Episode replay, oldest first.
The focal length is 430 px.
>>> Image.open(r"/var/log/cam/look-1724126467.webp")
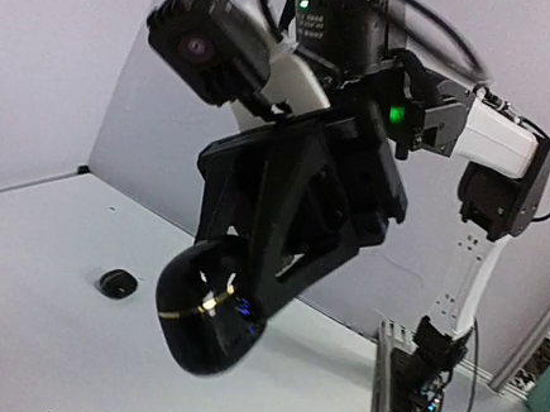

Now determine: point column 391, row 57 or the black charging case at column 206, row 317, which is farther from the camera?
Point column 391, row 57 is further away.
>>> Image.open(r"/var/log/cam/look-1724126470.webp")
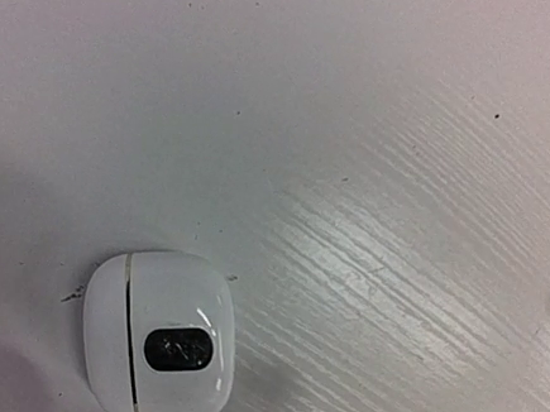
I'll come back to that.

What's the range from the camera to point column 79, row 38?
About 5.4 inches from the camera.
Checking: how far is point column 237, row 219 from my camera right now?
Point column 237, row 219 sits about 5.6 inches away.
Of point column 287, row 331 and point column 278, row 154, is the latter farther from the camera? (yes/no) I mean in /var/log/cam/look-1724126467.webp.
No.
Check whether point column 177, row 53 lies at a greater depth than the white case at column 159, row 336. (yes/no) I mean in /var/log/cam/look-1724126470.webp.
Yes.
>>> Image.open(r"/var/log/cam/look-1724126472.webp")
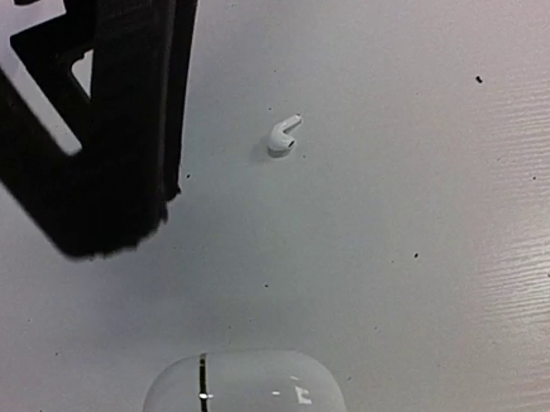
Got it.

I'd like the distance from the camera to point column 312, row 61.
Its depth is about 12.7 inches.
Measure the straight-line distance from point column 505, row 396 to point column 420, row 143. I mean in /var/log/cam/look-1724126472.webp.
Close to 6.3 inches.
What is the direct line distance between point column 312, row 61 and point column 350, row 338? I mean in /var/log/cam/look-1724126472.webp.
That's roughly 8.1 inches.
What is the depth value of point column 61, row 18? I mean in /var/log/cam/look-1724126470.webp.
The camera is 5.4 inches from point column 61, row 18.
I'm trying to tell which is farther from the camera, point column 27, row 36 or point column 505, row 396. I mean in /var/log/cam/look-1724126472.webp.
Point column 505, row 396 is more distant.
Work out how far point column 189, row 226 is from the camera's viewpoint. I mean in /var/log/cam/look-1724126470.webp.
About 5.5 inches.
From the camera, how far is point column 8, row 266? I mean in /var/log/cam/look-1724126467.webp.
Estimated at 19.5 inches.
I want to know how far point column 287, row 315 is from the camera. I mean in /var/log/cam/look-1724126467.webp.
About 29.4 inches from the camera.
